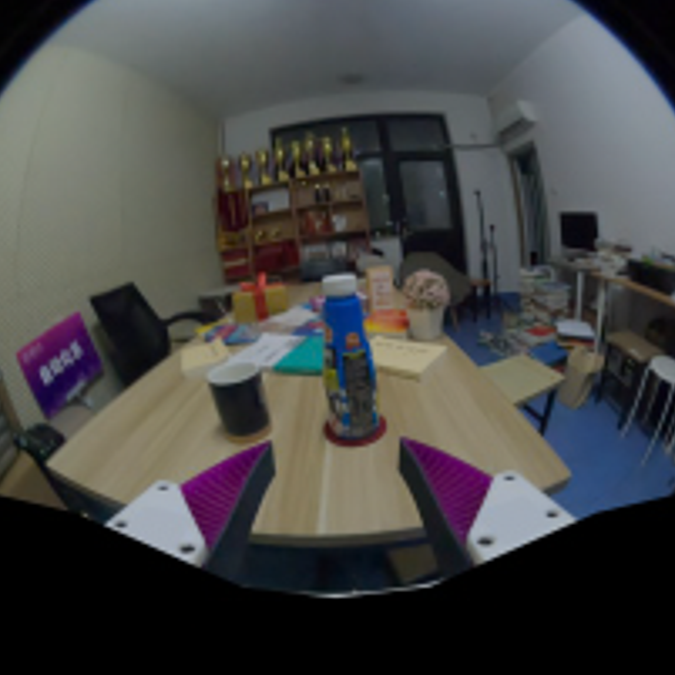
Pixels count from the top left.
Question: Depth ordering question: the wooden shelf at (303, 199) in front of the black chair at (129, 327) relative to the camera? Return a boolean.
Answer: false

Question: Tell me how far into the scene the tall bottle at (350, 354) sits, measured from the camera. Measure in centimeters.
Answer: About 34.5 centimeters from the camera.

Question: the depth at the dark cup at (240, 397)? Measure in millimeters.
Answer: It's 376 millimeters away.

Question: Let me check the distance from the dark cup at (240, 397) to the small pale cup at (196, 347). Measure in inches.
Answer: My estimate is 21.0 inches.

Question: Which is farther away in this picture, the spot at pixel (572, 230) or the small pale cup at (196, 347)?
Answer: My answer is the spot at pixel (572, 230).

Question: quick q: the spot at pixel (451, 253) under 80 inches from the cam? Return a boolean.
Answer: false

